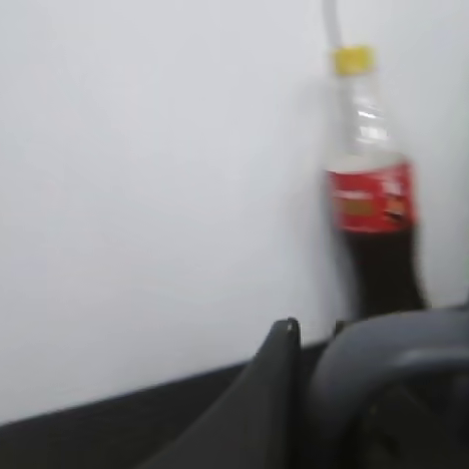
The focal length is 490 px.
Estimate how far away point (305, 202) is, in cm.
39.4
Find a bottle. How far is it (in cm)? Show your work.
Location: (371, 174)
Edges: (331, 186), (411, 174)
Apparent span = √((411 − 331)² + (186 − 174)²) = 81 px
True span ≈ 5.8 cm
Depth = focal length × true span / apparent span = 490 × 5.8 / 81 = 35.1 cm
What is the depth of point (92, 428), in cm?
37.1
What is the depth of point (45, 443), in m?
0.363
